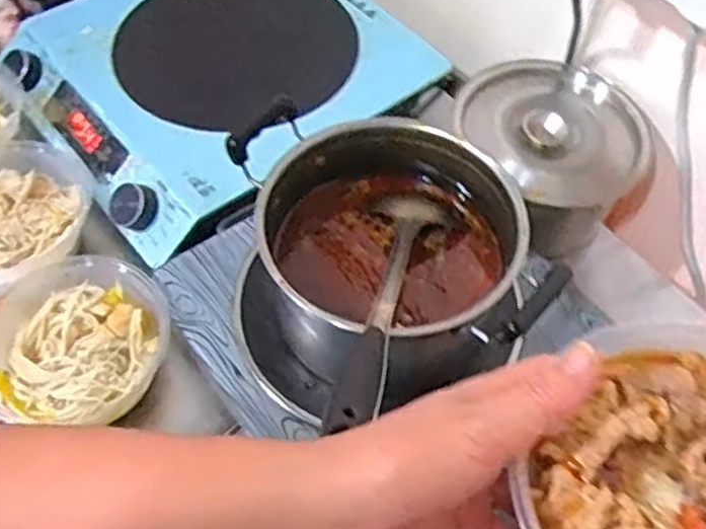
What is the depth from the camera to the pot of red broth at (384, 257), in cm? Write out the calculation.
Edges: (235, 322), (523, 202)
Real span across the line of sight ≈ 23.0 cm
Span in the image = √((523 − 235)² + (322 − 202)²) = 312 px
Focal length ≈ 760 px
Depth = focal length × real span / span in the image = 760 × 23.0 / 312 = 56.0 cm
